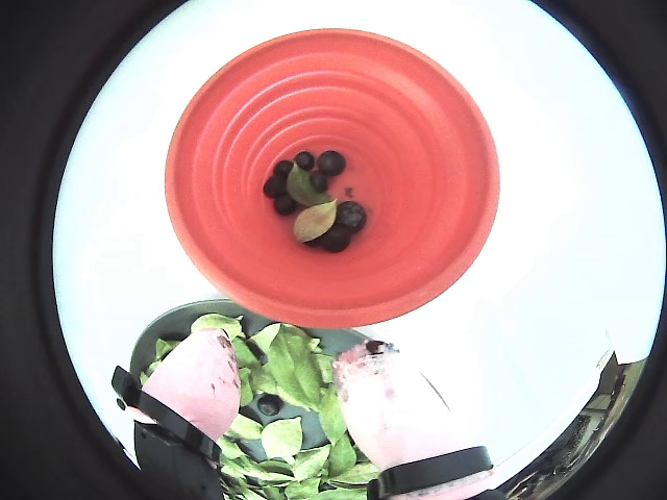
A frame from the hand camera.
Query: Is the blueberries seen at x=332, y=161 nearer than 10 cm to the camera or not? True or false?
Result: false
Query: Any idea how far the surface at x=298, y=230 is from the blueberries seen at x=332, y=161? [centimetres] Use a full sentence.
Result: In the real scene, the surface at x=298, y=230 and the blueberries seen at x=332, y=161 are separated by 5.1 cm, point to point.
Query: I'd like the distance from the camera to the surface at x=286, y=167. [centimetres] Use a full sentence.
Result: The camera's distance to the surface at x=286, y=167 comes out to 21.5 cm.
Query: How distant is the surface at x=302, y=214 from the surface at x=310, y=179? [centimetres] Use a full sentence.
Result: The Euclidean distance from the surface at x=310, y=179 to the surface at x=302, y=214 measures 2.4 cm.
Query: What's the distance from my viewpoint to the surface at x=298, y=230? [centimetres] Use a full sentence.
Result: The distance between the lens and the surface at x=298, y=230 is 20.0 cm.
